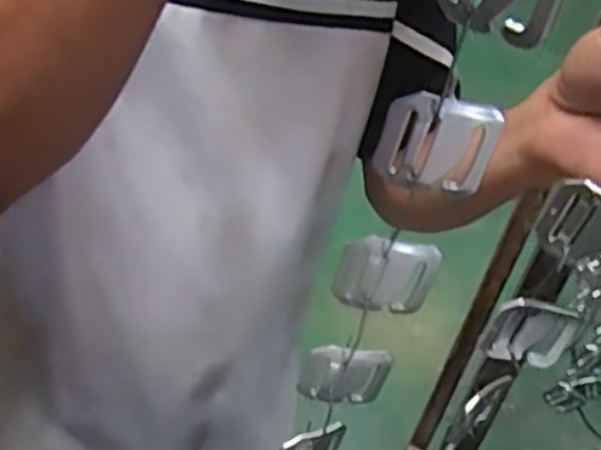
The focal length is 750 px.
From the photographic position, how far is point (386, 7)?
55.0cm

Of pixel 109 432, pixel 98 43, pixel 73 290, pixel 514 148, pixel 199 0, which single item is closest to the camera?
pixel 98 43

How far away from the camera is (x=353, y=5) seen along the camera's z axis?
1.738 ft

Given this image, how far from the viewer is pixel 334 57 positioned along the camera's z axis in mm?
510

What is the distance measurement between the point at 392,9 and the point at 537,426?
1.605 metres

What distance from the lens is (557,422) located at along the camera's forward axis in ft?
6.186

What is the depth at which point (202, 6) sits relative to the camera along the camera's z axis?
0.461 meters

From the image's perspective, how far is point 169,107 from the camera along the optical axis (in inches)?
18.72

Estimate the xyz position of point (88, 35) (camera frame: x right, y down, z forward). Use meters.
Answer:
(-0.075, -0.067, 0.262)

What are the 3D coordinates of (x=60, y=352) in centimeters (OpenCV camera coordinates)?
(-17.6, 9.3, 52.5)

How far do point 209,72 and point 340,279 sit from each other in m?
0.208

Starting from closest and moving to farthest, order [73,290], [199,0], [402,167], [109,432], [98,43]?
[98,43], [402,167], [199,0], [73,290], [109,432]

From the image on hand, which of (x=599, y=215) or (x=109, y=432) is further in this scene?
(x=109, y=432)

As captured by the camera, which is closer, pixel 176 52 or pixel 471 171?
pixel 471 171

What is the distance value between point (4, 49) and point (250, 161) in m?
0.255

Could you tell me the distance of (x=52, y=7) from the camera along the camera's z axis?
10.12 inches

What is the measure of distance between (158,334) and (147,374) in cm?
3.8

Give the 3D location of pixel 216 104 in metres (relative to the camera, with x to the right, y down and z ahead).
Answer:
(-0.056, -0.077, 0.488)

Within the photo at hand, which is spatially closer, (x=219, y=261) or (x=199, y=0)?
(x=199, y=0)

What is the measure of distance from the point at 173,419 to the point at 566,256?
350 millimetres

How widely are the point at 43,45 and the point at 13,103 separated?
3.4cm

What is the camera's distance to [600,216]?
336 mm

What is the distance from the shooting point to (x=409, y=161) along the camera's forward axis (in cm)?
29.2
